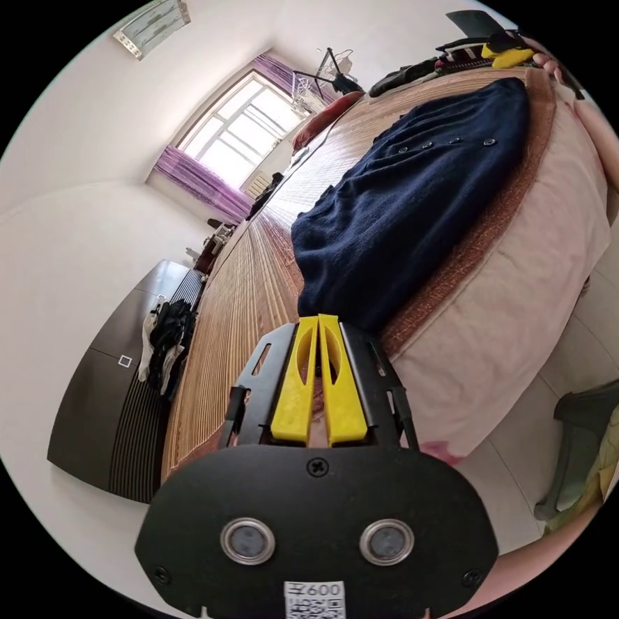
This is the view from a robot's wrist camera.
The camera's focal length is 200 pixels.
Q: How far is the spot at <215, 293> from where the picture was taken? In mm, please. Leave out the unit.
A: 1039
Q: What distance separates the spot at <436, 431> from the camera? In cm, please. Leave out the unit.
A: 13
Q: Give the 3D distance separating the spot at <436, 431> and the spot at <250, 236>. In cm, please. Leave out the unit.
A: 111
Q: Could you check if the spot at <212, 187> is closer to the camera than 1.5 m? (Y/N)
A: N.
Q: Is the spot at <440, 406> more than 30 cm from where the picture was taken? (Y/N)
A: N.
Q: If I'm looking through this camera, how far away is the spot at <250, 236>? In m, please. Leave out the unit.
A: 1.02
